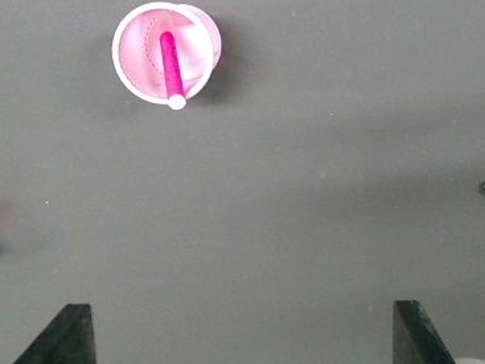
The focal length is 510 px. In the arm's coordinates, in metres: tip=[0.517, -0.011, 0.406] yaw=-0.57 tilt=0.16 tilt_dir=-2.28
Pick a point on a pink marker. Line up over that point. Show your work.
Pink marker: at (175, 90)
Going straight down, the gripper lands at: (276, 107)
Offset right in the image ~ -0.086 m
Offset up in the image ~ 0.036 m
Image right, in the arm's axes = (cos(yaw), sin(yaw)) = (cos(-0.57), sin(-0.57)) = (0.842, -0.540)
Image up, in the arm's axes = (-sin(yaw), cos(yaw)) = (0.540, 0.842)
Move = offset right * image right + offset up * image up = -0.086 * (0.842, -0.540) + 0.036 * (0.540, 0.842) = (-0.053, 0.077) m
Target = tip + move = (0.517, -0.011) + (-0.053, 0.077) = (0.464, 0.066) m
Distance to move = sqrt((-0.053)**2 + 0.077**2) = 0.093 m
Lined up before moving (within 0.02 m)? 0.093 >= 0.02, so no
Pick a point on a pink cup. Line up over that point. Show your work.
Pink cup: at (136, 46)
Going straight down, the gripper lands at: (276, 107)
Offset right in the image ~ -0.136 m
Offset up in the image ~ 0.071 m
Image right, in the arm's axes = (cos(yaw), sin(yaw)) = (cos(-0.57), sin(-0.57)) = (0.842, -0.540)
Image up, in the arm's axes = (-sin(yaw), cos(yaw)) = (0.540, 0.842)
Move = offset right * image right + offset up * image up = -0.136 * (0.842, -0.540) + 0.071 * (0.540, 0.842) = (-0.076, 0.133) m
Target = tip + move = (0.517, -0.011) + (-0.076, 0.133) = (0.441, 0.122) m
Distance to move = sqrt((-0.076)**2 + 0.133**2) = 0.153 m
Lined up before moving (within 0.02 m)? 0.153 >= 0.02, so no
